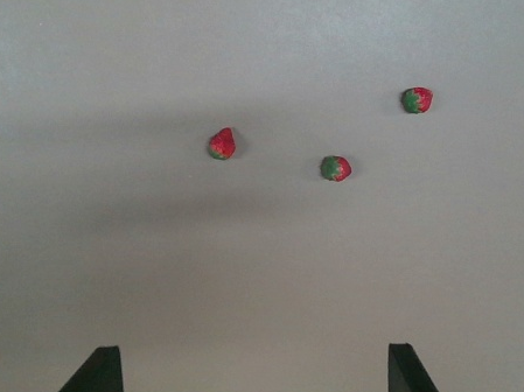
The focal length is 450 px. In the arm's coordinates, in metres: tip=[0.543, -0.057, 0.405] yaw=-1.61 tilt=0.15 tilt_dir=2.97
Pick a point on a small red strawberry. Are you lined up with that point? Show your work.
Small red strawberry: pixel (221, 147)
Going straight down, the gripper lands at: (279, 147)
Offset right in the picture ≈ -0.071 m
Offset up in the picture ≈ 0.004 m
Picture right, in the arm's axes = (cos(yaw), sin(yaw)) = (cos(-1.61), sin(-1.61)) = (-0.039, -0.999)
Picture up, in the arm's axes = (-sin(yaw), cos(yaw)) = (0.999, -0.039)
Move = offset right * picture right + offset up * picture up = -0.071 * (-0.039, -0.999) + 0.004 * (0.999, -0.039) = (0.007, 0.071) m
Target = tip + move = (0.543, -0.057) + (0.007, 0.071) = (0.550, 0.014) m
Distance to move = sqrt(0.007^2 + 0.071^2) = 0.071 m
Lined up (within 0.02 m)? 0.071 >= 0.02, so no
